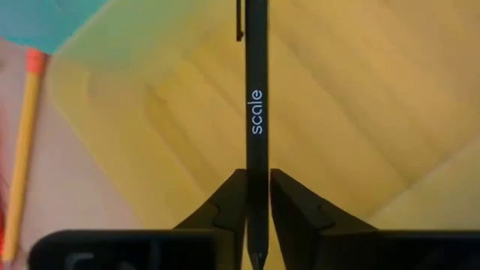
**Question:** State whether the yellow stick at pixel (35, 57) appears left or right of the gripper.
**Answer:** Easy: left.

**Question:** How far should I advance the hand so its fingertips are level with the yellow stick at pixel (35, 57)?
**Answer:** 4.1 in.

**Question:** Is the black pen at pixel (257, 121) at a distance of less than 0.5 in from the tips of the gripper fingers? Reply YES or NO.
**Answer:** NO

